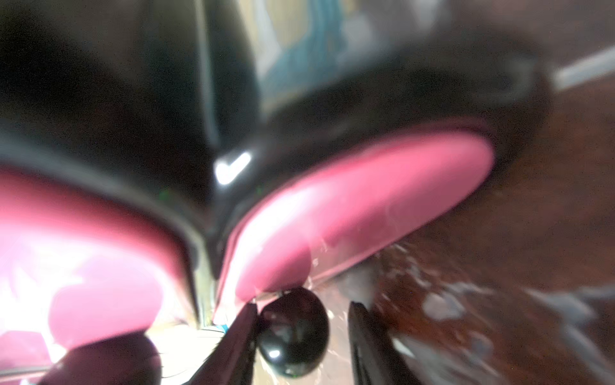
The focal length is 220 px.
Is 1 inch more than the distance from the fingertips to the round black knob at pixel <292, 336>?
Yep
